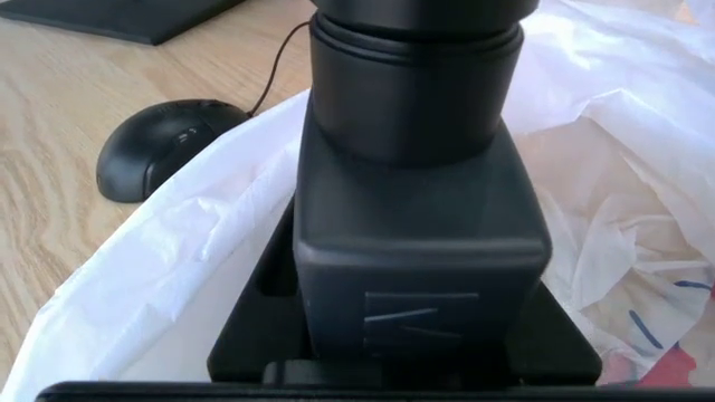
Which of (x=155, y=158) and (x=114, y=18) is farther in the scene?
(x=114, y=18)

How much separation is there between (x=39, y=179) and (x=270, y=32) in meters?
0.243

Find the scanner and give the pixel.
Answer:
[419, 279]

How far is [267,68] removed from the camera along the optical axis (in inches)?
12.49

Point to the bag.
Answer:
(626, 168)

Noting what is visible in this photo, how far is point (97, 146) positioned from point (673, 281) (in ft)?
1.033

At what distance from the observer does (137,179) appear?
0.186 m

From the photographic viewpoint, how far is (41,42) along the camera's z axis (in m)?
0.353

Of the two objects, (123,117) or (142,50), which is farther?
(142,50)

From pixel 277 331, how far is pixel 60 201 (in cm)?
20.3

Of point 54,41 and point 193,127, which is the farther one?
point 54,41

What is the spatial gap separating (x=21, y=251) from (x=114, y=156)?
0.063m

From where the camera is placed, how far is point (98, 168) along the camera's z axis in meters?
0.195

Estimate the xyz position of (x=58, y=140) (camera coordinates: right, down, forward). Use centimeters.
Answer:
(-20.0, -4.0, 24.4)

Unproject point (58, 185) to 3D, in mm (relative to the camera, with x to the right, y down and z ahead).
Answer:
(-175, -8, 213)

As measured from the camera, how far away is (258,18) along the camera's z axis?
397mm

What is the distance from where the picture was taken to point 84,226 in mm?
191

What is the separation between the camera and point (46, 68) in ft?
1.037

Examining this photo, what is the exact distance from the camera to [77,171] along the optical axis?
222 millimetres
